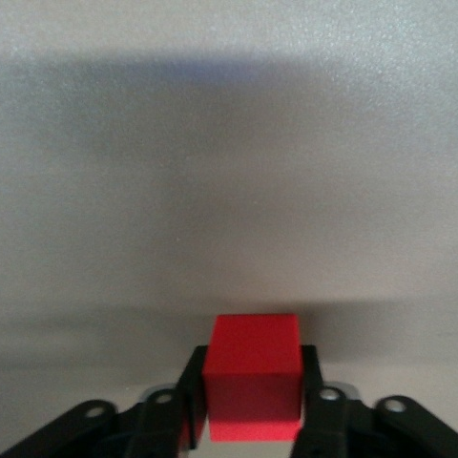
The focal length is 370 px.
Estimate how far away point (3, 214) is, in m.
0.137
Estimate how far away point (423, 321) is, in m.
0.159
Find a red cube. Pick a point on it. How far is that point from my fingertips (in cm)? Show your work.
Where the fingertips would meet: pixel (255, 365), depth ≈ 16.4 cm
Red cube: pixel (254, 377), depth ≈ 12.7 cm
Forward = object depth - fingertip depth = 12.7 - 16.4 = -3.7 cm
Right of the fingertips ≈ 0.2 cm
Down from the fingertips ≈ -0.9 cm
Straight-line distance = sqrt(forward^2 + right^2 + down^2) = sqrt((-3.7)^2 + 0.2^2 + (-0.9)^2) = 3.8 cm
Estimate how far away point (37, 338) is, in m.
0.159
